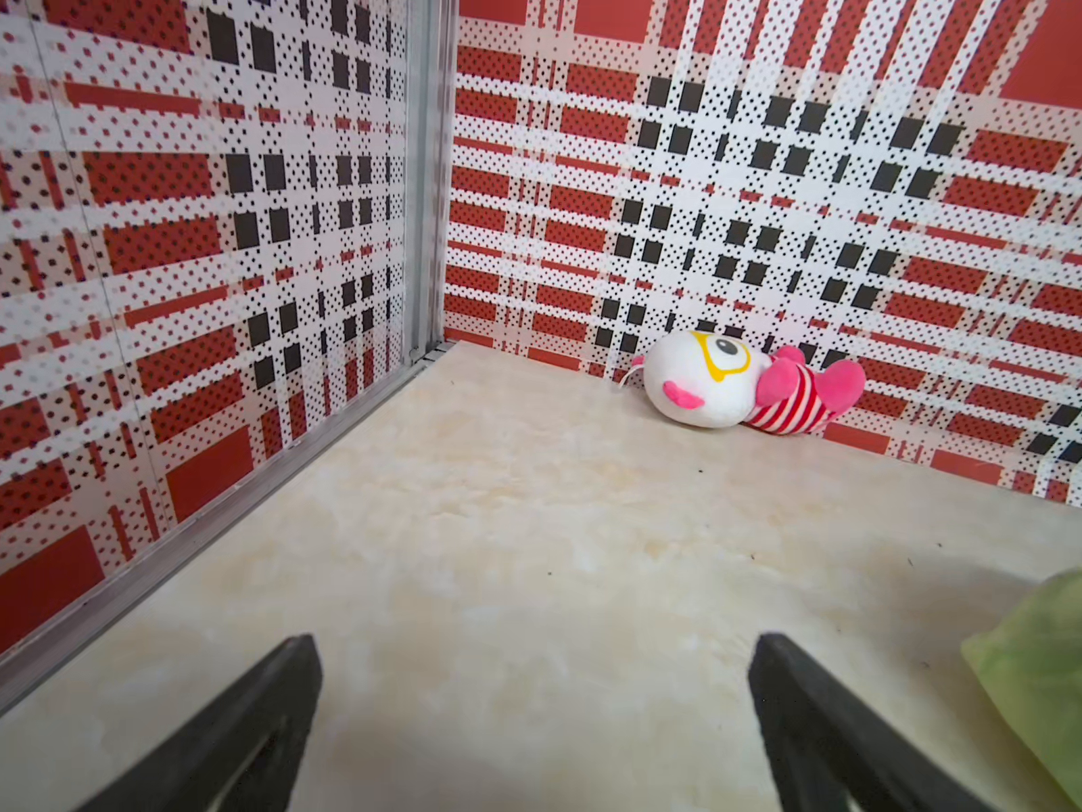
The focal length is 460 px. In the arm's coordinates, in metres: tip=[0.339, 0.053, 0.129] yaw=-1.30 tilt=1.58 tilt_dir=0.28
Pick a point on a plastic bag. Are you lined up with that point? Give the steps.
Plastic bag: at (1073, 666)
Going straight down, the gripper lands: below the picture
Error right in the picture ≈ 0.246 m
Error up in the picture ≈ 0.067 m
Picture right, in the arm's axes = (cos(yaw), sin(yaw)) = (cos(-1.30), sin(-1.30)) = (0.267, -0.964)
Picture up, in the arm's axes = (-sin(yaw), cos(yaw)) = (0.964, 0.267)
Move = error right × picture right + error up × picture up = 0.246 × (0.267, -0.964) + 0.067 × (0.964, 0.267) = (0.130, -0.219) m
New position = tip + move = (0.339, 0.053) + (0.130, -0.219) = (0.469, -0.166) m
Length of the move = √(0.130² + (-0.219)²) = 0.255 m
Lined up (within 0.02 m)? 0.255 ≥ 0.02, so no
